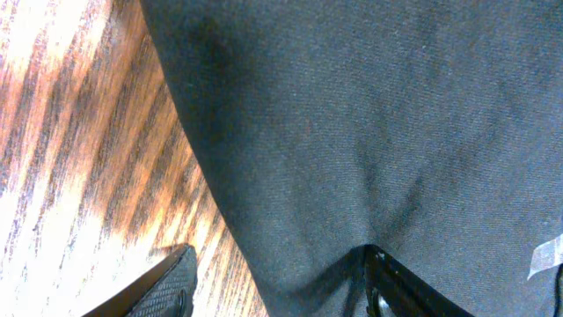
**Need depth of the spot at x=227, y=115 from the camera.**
0.078 m

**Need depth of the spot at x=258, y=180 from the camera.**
0.085 m

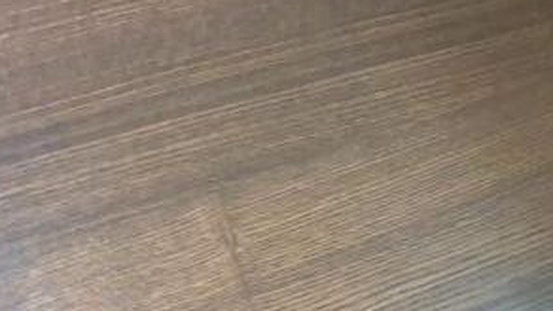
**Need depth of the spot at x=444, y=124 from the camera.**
0.337 m

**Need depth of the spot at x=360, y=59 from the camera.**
0.348 m

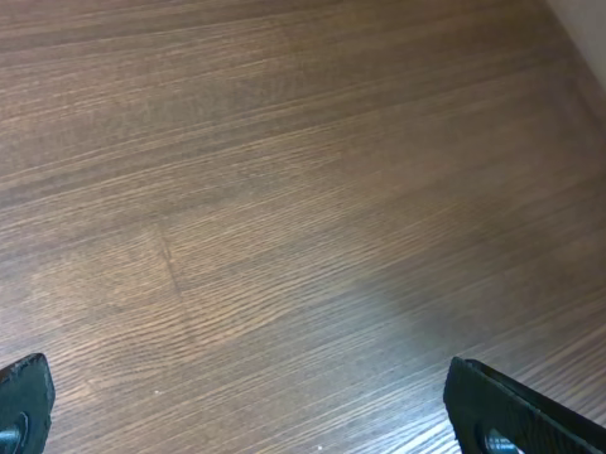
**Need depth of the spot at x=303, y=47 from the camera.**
0.384 m

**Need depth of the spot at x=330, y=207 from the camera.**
0.346 m

